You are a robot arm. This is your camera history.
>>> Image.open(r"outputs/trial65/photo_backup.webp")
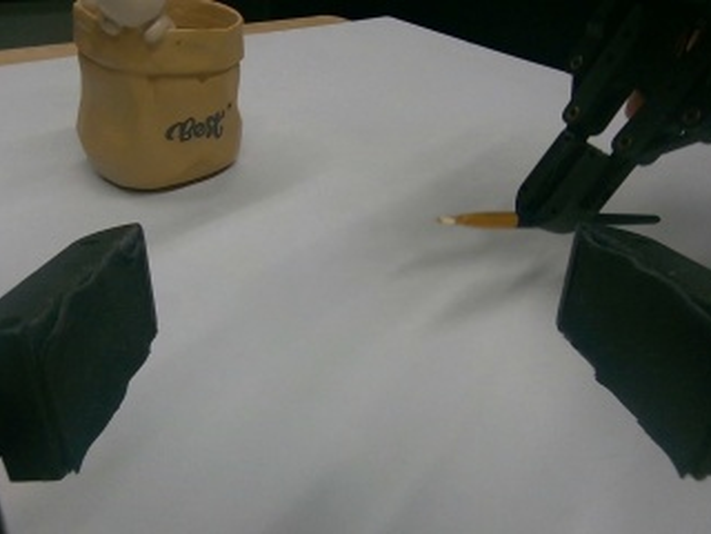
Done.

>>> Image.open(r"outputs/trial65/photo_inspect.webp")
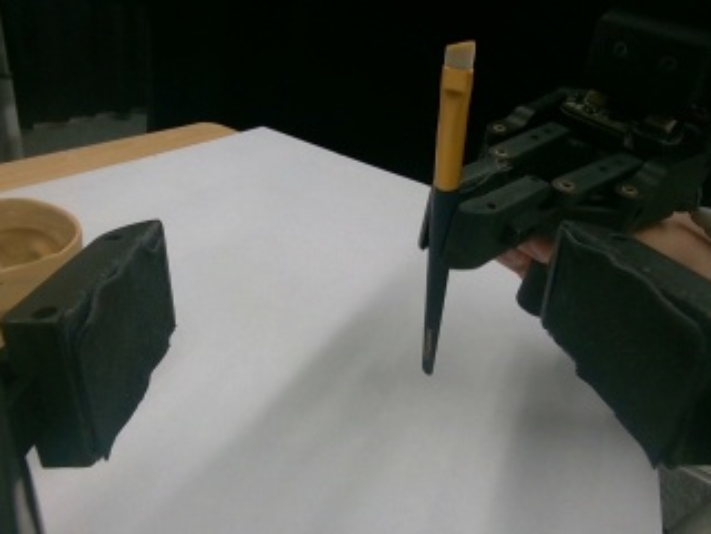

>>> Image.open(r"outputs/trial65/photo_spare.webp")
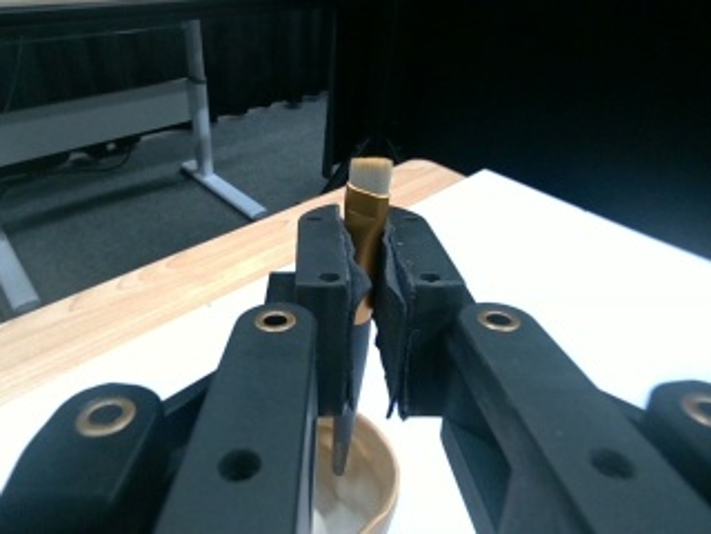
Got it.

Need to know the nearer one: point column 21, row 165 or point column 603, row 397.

Point column 603, row 397.

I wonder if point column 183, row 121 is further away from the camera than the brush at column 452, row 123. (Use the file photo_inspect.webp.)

Yes.

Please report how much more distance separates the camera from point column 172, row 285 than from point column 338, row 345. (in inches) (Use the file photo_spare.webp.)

12.7 inches.

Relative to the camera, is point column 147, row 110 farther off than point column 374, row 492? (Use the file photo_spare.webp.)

Yes.

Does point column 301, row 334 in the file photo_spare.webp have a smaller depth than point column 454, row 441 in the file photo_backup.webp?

Yes.

